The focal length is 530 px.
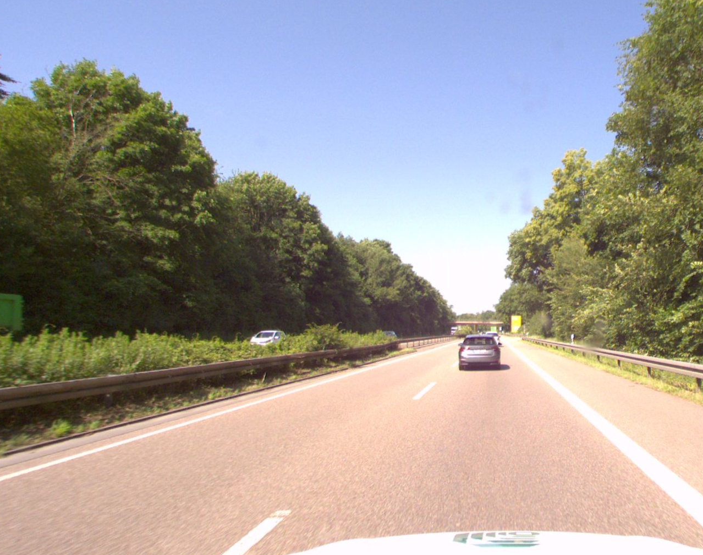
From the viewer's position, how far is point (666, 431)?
679 centimetres

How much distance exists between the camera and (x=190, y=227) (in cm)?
4238

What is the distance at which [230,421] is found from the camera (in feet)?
33.6

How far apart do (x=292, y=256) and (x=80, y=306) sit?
35.0 meters

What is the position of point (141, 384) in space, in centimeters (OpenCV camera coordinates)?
(-397, 216, 1185)

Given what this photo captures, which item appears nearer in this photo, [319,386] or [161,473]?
[161,473]

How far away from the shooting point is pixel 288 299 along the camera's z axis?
66.2 m

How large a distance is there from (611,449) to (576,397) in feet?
17.4

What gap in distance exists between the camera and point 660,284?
17.1 metres

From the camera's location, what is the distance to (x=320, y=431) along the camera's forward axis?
28.4ft

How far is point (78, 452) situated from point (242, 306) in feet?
156

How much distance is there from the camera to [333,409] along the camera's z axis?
1115 cm

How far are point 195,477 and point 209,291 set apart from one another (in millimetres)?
41221

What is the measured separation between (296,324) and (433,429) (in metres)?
58.9

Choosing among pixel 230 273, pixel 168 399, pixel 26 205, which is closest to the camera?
pixel 168 399

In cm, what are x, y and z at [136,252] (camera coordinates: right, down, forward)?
(-1488, -151, 4481)

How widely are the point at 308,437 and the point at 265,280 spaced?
2246 inches

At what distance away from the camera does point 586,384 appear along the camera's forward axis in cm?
1362

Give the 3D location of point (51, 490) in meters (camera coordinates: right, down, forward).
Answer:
(-2.91, 2.17, 6.18)

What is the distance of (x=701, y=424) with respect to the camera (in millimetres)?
7088

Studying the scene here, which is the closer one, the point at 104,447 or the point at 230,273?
the point at 104,447

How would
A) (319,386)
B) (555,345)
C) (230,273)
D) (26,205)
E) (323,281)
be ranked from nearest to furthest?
(319,386), (26,205), (555,345), (230,273), (323,281)

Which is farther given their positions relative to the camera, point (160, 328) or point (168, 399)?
point (160, 328)
